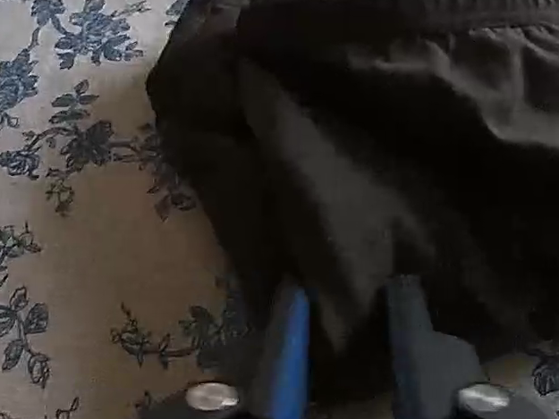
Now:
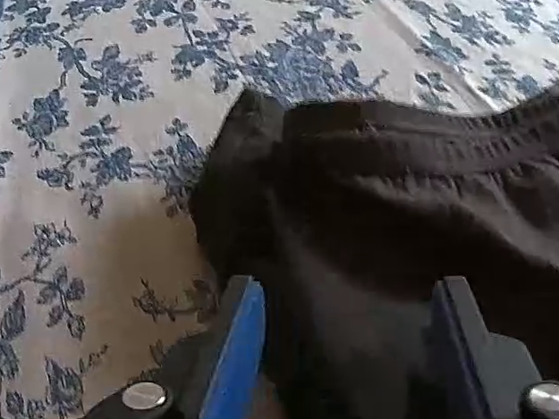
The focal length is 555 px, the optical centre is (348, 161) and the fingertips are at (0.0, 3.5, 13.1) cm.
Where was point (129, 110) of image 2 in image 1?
[111, 72]
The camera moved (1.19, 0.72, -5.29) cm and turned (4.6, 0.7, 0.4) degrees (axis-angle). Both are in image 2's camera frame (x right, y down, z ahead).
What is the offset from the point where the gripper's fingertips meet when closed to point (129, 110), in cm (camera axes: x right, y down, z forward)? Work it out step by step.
Same point in image 1: (111, 72)
Lens distortion: significant, but it mostly cancels in the depth
Corrected for the turn = (111, 72) rotated by (-4.6, -0.7, -0.4) degrees = (105, 119)
Shift in x = 105 − 129 = -24 px
Pixels from centre = 105 − 348 = -243 px
Depth = (focal length × move right − pixels from centre × move ahead) ÷ shift = (555 × 1.19 − (-243) × (-5.29)) ÷ (-24) = (660.45 − 1285.47) ÷ (-24) = -625.02 ÷ (-24) = 26.0 cm
Right of the camera ≈ -10.9 cm
Down from the camera ≈ -2.6 cm
From the fingertips = (right, down, depth) − fingertips = (-10.9, -2.6, 26.0) − (0.0, 3.5, 13.1) = (-10.9, -6.1, 12.9) cm
Between the fingers? no
